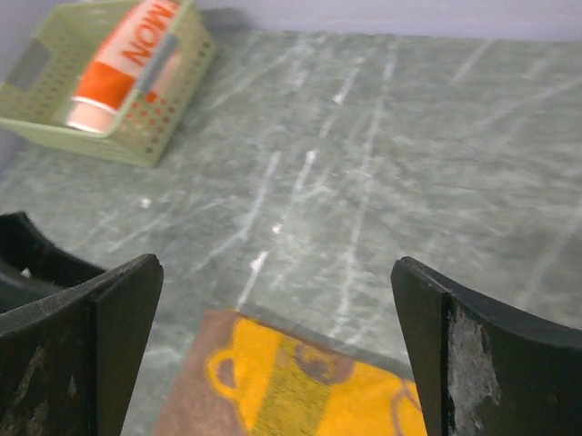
Q: distance from the surface at <122, 295> to the surface at <379, 48>? Report lengths in millimeters.
A: 398 millimetres
Q: Hey, which is nearer the camera, the surface at <227, 292> or the surface at <424, 304>?
A: the surface at <424, 304>
Q: What distance separates the surface at <270, 294> from the camera? Report lengths in millimeters.
A: 353 millimetres
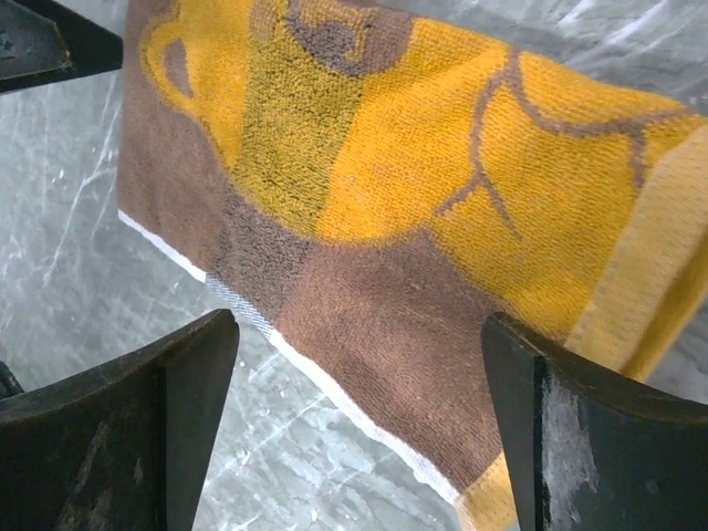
Q: distance from the surface at <177, 270> to the surface at <377, 178>? Report lengths in millimeters.
A: 151 millimetres
Q: Hey, which is nearer the camera, the surface at <437, 276> or the surface at <106, 54>?
A: the surface at <437, 276>
Q: What distance separates the surface at <177, 270> from the camera? Report lengths in millimeters.
A: 268 millimetres
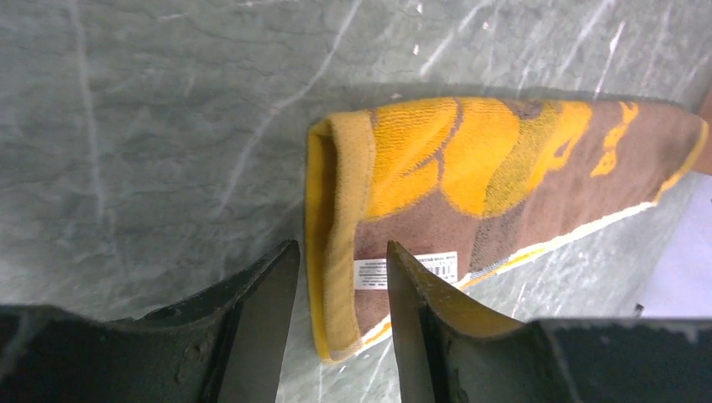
Q: distance from the surface at <594, 28> to the surface at <622, 179>? Report lengths in millimeters.
A: 173 millimetres
Q: Hey, which is nearer the camera, the surface at <260, 216> or the surface at <622, 179>?
A: the surface at <260, 216>
Q: What distance separates the surface at <23, 65> from the camera? Report lengths in millimeters.
A: 85 millimetres
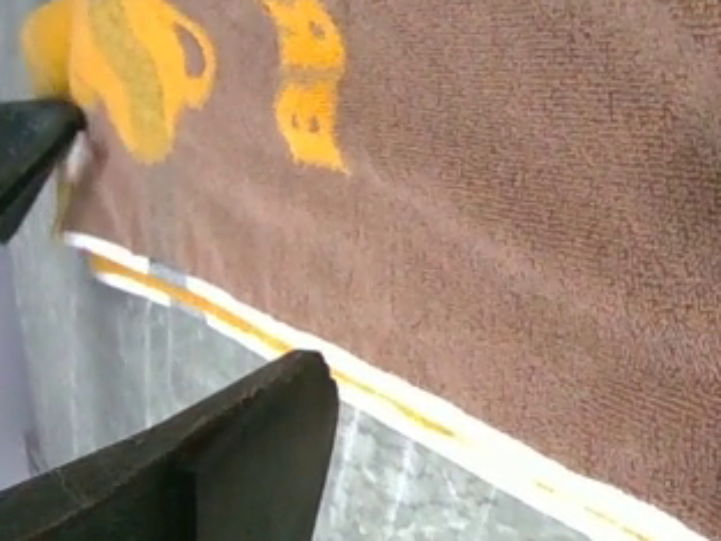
Q: distance from the surface at <544, 44> to the surface at <194, 130>? Report lengths in millimeters.
A: 201 millimetres
Q: Hey, which is nearer the camera, the surface at <448, 148> or the surface at <706, 210>?
A: the surface at <706, 210>
Q: What distance separates the surface at <712, 166> from the camera? Report lengths in millimeters.
A: 143 millimetres
